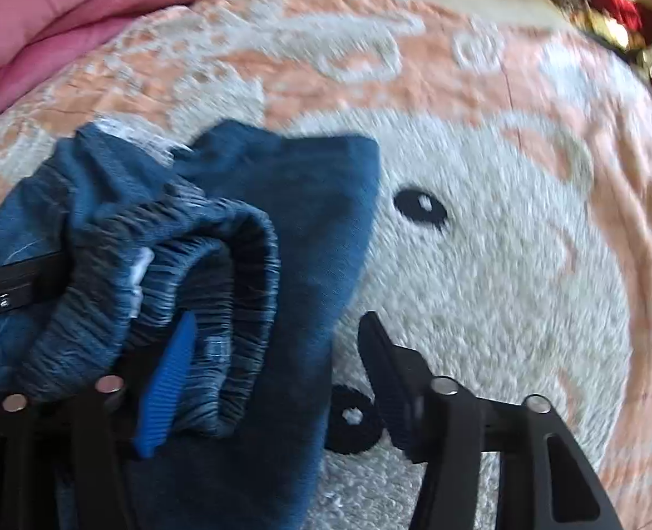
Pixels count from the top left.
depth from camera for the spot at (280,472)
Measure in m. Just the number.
0.093

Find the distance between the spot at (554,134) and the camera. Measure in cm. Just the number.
21.4

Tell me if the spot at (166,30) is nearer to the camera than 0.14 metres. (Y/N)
N

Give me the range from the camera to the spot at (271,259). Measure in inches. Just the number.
4.4

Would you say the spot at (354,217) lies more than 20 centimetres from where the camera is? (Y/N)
N

